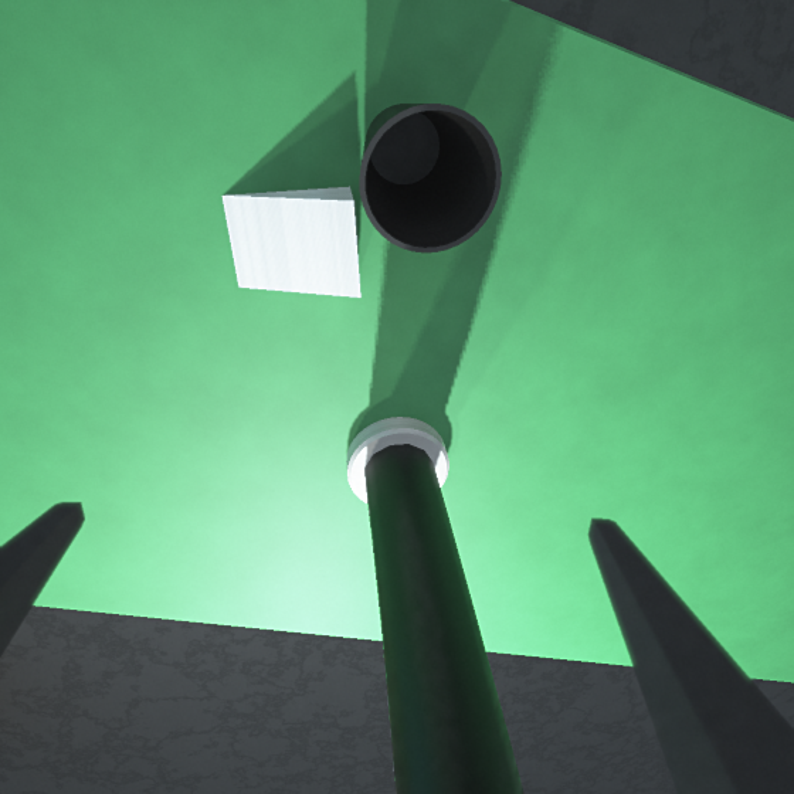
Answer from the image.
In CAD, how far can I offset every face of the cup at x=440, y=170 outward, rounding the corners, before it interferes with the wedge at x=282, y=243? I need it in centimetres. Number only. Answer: 1.4
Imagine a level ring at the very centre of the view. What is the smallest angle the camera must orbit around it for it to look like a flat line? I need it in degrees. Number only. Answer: 58
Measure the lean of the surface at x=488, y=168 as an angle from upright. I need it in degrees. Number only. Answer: 7
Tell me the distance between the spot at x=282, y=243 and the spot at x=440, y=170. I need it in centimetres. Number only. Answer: 11.7
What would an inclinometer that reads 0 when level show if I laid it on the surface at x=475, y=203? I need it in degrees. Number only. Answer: 84
